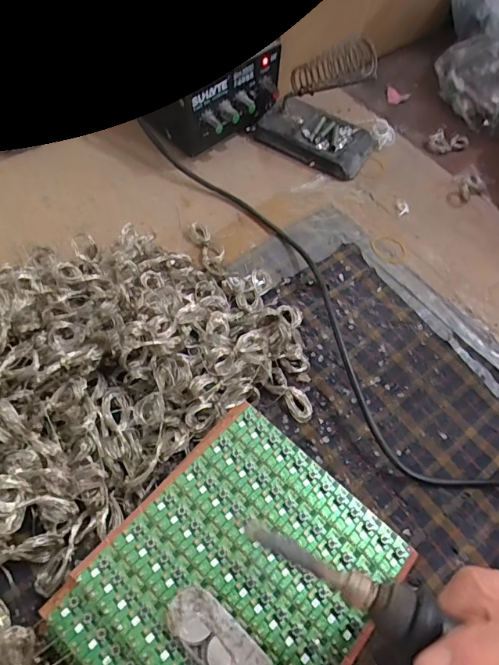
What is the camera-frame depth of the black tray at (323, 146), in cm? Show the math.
Edge pixels: (265, 113), (366, 161)
True size across the view ≈ 10.9 cm
Size in the image = √((366 - 265)² + (161 - 113)²) = 112 px
Focal length ≈ 450 px
Distance = focal length · true size / size in the image = 450 · 10.9 / 112 = 43.8 cm
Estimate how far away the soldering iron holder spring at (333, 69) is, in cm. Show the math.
Edge pixels: (290, 81), (376, 54)
True size across the view ≈ 7.8 cm
Size in the image = √((376 - 290)² + (81 - 54)²) = 90 px
Distance = focal length · true size / size in the image = 450 · 7.8 / 90 = 39.0 cm
